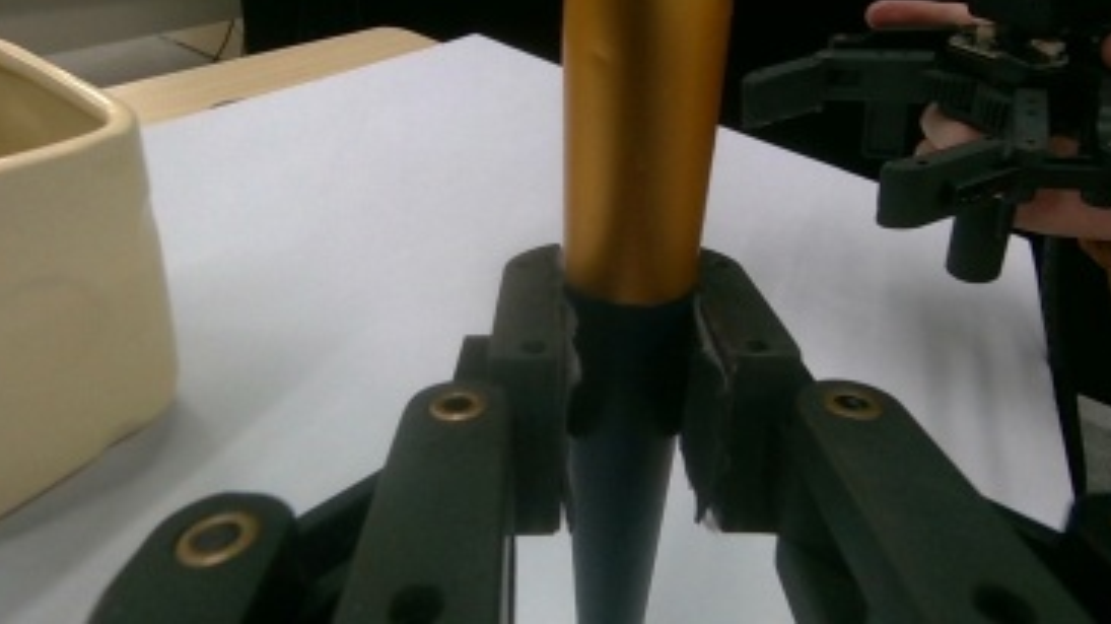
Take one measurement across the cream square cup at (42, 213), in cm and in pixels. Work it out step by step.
Actual size ≈ 12.3 cm
Opposite edges: (42, 62), (42, 491)
Size in pixels = 491 - 62 = 429 px
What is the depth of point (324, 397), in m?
0.25
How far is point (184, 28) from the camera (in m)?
1.55
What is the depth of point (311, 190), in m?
0.36
